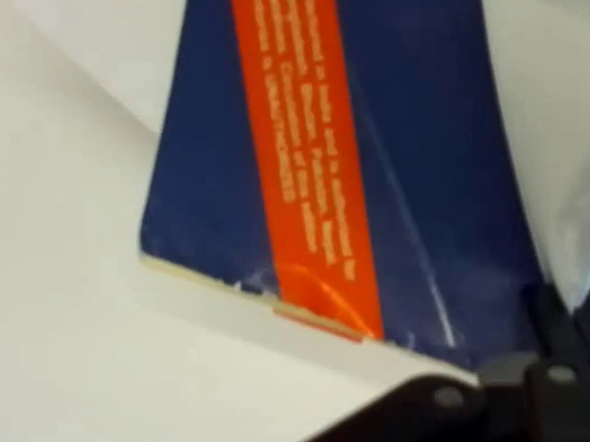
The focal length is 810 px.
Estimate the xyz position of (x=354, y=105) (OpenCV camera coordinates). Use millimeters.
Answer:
(13, -25, 177)

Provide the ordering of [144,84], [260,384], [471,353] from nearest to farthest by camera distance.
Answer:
[471,353] → [144,84] → [260,384]

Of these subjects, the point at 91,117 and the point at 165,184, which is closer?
the point at 165,184

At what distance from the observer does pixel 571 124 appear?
0.513ft

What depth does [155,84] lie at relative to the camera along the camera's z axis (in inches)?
7.79

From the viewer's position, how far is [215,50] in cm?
18.6

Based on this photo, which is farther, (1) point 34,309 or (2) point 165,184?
(1) point 34,309

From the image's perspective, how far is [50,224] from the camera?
263mm

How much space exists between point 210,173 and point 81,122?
7.8 centimetres

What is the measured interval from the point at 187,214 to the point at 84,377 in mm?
102

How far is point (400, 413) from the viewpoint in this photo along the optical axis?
0.115m

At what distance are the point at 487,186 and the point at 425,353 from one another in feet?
0.130

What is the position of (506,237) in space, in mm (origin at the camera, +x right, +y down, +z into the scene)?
(45, 4, 170)

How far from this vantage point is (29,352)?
0.275 meters

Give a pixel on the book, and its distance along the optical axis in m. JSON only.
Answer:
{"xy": [423, 92], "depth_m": 0.172}

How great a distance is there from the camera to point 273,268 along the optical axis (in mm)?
188

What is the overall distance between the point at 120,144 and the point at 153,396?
0.259 feet

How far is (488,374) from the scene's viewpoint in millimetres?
142
